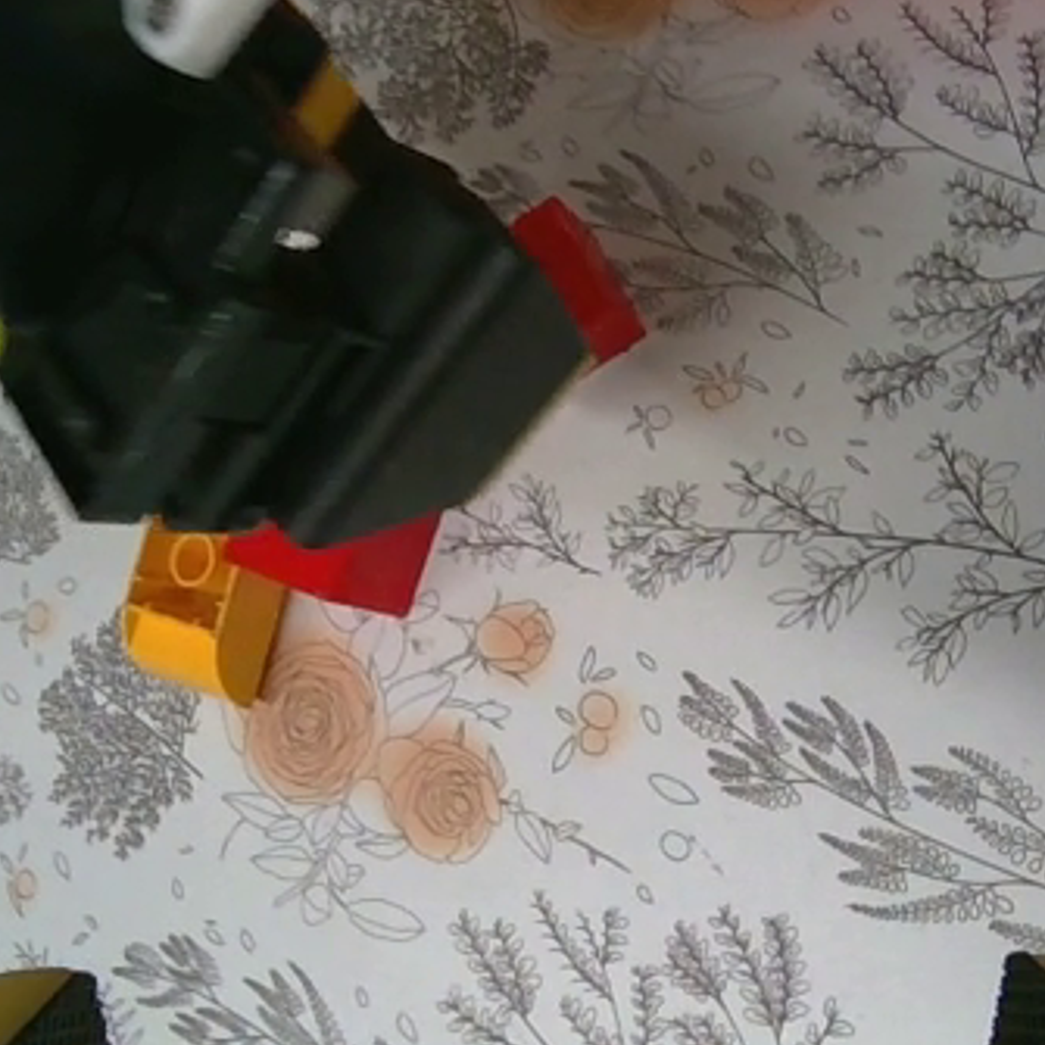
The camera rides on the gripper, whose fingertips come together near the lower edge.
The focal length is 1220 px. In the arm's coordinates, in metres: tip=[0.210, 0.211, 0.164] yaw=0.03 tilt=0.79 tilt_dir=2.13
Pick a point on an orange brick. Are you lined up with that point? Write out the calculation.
Orange brick: pixel (201, 612)
Spot straight below the gripper: (911, 904)
Offset right in the image ~ -0.152 m
Offset up in the image ~ 0.065 m
Image right, in the arm's axes = (cos(yaw), sin(yaw)) = (cos(0.03), sin(0.03)) = (1.000, 0.030)
Image up, in the arm's axes = (-sin(yaw), cos(yaw)) = (-0.030, 1.000)
Move = offset right * image right + offset up * image up = -0.152 * (1.000, 0.030) + 0.065 * (-0.030, 1.000) = (-0.154, 0.060) m
Target = tip + move = (0.210, 0.211) + (-0.154, 0.060) = (0.056, 0.271) m
Length of the move = sqrt((-0.154)**2 + 0.060**2) = 0.165 m
Lined up (within 0.02 m)? 0.165 >= 0.02, so no
